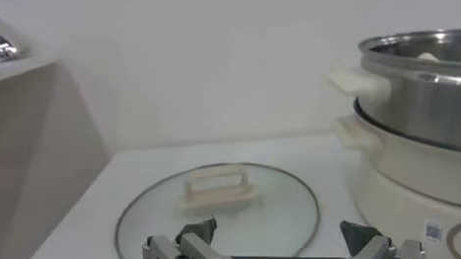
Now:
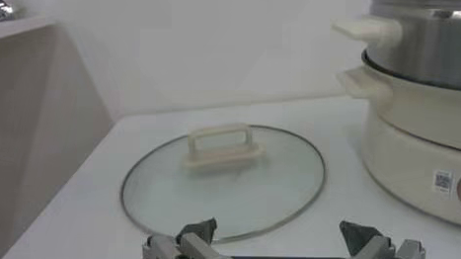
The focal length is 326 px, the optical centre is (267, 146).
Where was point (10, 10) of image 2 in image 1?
[14, 50]
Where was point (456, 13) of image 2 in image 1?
[440, 77]
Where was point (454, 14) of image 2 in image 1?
[438, 77]
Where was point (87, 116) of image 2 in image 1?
[84, 149]
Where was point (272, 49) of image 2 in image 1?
[268, 88]
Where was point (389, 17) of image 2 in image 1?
[378, 73]
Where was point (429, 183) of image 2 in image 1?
[420, 232]
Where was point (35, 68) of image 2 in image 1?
[35, 103]
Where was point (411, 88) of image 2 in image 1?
[400, 142]
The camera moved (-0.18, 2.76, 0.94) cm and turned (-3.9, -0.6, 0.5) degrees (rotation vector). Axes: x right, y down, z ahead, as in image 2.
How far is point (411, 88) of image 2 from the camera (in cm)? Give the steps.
Match in image 1: (400, 142)
Lens distortion: small
Without the rotation = (400, 142) rotated by (3.9, 0.6, -0.5) degrees = (404, 119)
Disparity in y = 119 - 88 = 31 px
Pixels from centre = 119 - 146 = -27 px
Depth = (focal length * move down - pixels from centre * move ahead) / disparity = (326 * 2.76 - (-27) * 0.94) / 31 = (899.76 - (-25.38)) / 31 = 925.14 / 31 = 29.8 cm
